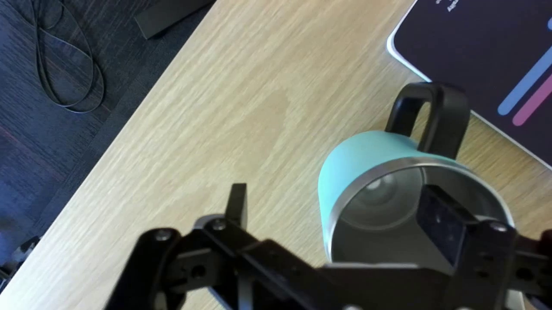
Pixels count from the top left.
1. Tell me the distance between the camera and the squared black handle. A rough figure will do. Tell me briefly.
Looks like 6 in.
